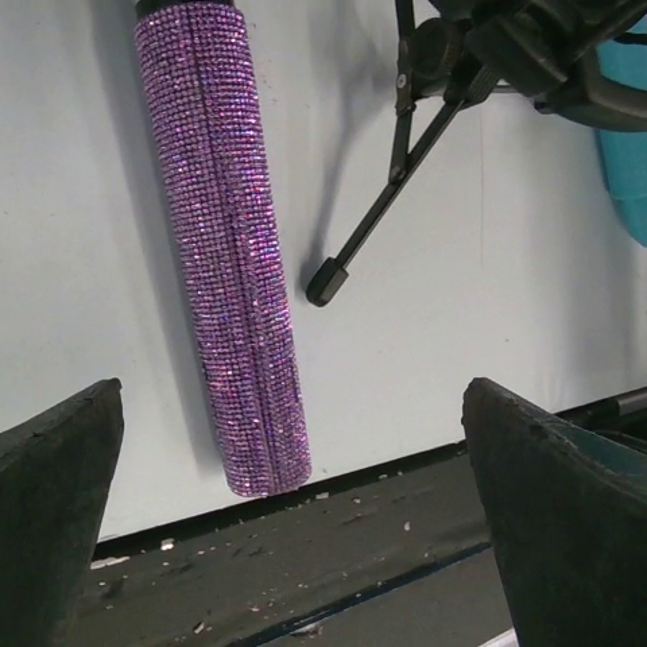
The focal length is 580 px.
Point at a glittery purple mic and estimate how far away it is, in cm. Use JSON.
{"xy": [192, 46], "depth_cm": 19.7}
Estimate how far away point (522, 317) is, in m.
0.340
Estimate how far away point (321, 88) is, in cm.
26.6
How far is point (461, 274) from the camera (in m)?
0.314
